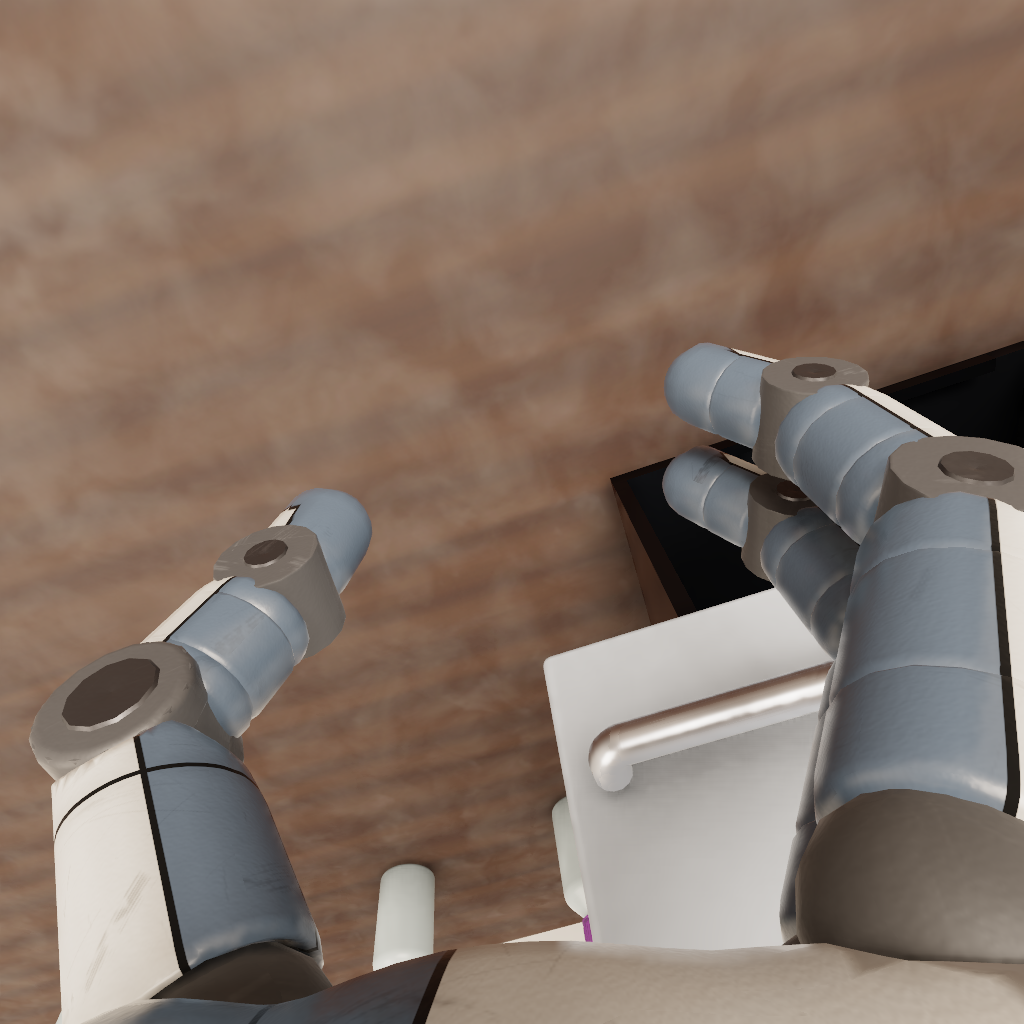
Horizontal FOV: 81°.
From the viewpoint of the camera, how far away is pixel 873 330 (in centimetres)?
31.7

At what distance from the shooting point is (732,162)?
10.65 inches

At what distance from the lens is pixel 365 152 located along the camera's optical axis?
0.256m

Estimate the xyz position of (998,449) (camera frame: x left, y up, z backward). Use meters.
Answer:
(-0.059, 0.008, -0.072)

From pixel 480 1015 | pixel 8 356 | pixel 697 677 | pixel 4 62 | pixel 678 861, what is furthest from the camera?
pixel 8 356

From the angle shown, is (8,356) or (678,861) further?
(8,356)

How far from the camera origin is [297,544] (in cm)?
11.4

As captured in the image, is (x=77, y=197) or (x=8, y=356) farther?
(x=8, y=356)

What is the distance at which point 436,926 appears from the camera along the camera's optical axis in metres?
0.591

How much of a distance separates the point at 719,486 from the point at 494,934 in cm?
65.8

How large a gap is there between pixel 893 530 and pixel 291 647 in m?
0.093

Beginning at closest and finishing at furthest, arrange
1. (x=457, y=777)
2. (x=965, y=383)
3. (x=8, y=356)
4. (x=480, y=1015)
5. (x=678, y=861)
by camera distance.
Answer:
(x=480, y=1015) → (x=678, y=861) → (x=8, y=356) → (x=965, y=383) → (x=457, y=777)

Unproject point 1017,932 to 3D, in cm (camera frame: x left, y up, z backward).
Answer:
(-2.8, -2.3, -3.3)

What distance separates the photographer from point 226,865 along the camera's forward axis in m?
0.065

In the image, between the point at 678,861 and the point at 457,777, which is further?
the point at 457,777

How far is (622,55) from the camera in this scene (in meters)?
0.247

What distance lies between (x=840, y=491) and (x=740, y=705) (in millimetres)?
106

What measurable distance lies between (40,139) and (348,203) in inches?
4.83

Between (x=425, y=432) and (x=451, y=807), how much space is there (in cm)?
33.5

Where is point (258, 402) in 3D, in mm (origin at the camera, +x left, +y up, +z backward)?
(130, 56, -308)

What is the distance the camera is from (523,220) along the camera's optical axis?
27.5cm

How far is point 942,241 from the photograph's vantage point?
29.7cm

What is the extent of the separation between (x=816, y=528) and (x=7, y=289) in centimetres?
34.3
